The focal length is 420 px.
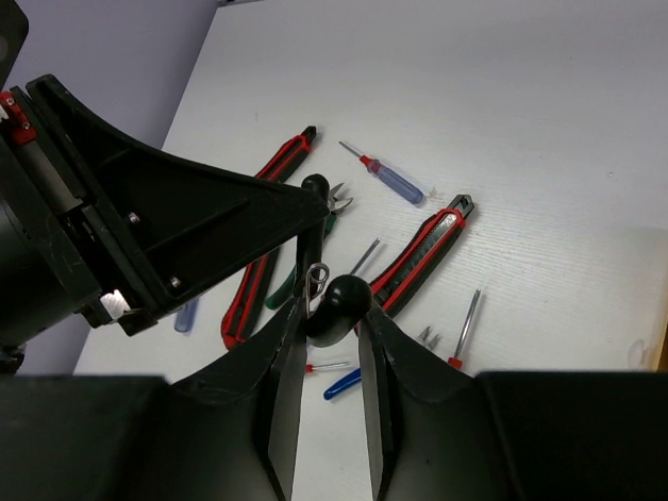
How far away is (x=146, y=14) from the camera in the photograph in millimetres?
641

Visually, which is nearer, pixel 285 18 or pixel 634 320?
pixel 634 320

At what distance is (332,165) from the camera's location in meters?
0.474

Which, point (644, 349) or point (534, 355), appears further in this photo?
point (534, 355)

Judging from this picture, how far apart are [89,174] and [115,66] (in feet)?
1.928

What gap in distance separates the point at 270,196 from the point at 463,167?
260mm

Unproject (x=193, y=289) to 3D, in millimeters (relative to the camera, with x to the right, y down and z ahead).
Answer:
(-55, 15, 163)

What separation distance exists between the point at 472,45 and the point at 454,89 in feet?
0.165

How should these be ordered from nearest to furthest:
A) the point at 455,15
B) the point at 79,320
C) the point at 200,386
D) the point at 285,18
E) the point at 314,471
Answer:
1. the point at 200,386
2. the point at 314,471
3. the point at 455,15
4. the point at 285,18
5. the point at 79,320

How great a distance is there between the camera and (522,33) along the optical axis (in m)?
0.394

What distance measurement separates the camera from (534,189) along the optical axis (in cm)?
35.2

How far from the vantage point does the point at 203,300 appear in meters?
0.528

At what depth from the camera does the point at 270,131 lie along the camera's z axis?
543mm

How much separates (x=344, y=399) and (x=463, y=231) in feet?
0.623

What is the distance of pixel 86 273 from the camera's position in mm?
142

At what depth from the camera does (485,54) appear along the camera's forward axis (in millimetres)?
408

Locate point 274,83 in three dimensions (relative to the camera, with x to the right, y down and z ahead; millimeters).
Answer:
(-80, -226, 564)

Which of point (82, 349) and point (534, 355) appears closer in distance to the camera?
point (534, 355)

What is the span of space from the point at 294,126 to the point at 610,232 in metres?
0.361

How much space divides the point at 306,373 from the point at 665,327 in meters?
0.297

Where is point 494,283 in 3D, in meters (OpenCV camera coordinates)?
(0.133, 0.028, 0.349)

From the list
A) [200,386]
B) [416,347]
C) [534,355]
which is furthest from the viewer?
[534,355]

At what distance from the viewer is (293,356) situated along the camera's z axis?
4.42 inches
